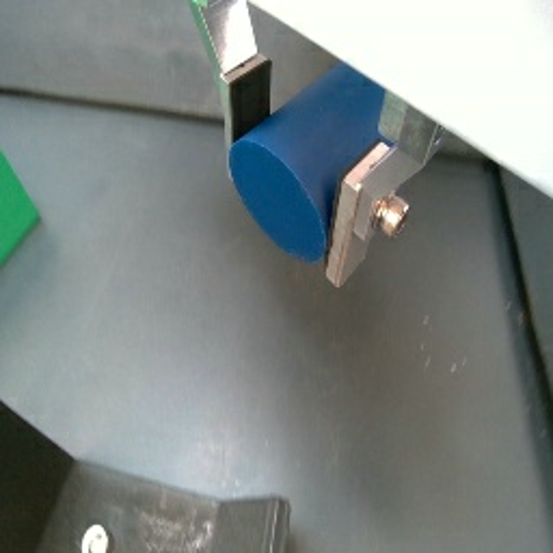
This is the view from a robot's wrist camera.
Q: distance from camera to pixel (x=437, y=417)? Round it. Reply in plain English.
A: It's 0.17 m away.
Q: Compute the norm of the vector from pixel (x=428, y=208) to pixel (x=253, y=266). Round it. Reply in plain English.
A: Roughly 0.13 m in a straight line.
Q: checking depth order, pixel (x=521, y=212) or pixel (x=387, y=415) nearer the camera? Reply in plain English.
A: Going with pixel (x=387, y=415).
Q: Can you measure pixel (x=400, y=115) to pixel (x=437, y=417)? Round it. Reply in plain English.
A: 0.12 m
Q: quick check: pixel (x=454, y=301) or pixel (x=428, y=208) closer to cam? Reply in plain English.
A: Pixel (x=454, y=301), it seems.
Q: Need the farther of pixel (x=253, y=266) and pixel (x=400, y=115) from the camera. Reply in plain English.
A: Pixel (x=253, y=266), by depth.
